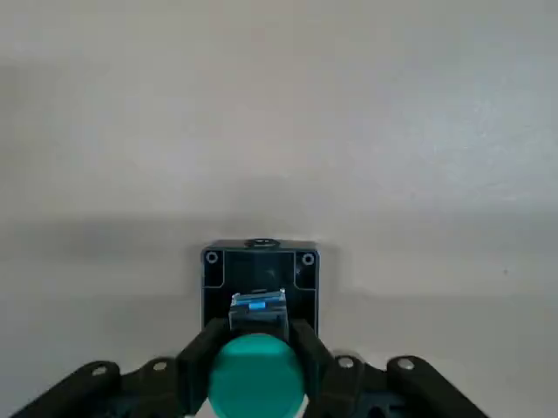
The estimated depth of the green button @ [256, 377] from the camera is 134 mm.
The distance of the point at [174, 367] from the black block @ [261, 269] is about 102 mm.
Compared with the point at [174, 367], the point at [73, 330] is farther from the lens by 144 mm.
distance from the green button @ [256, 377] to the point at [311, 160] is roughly 144 mm
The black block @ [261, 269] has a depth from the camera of 205 mm.
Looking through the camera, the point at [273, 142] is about 233 mm away.
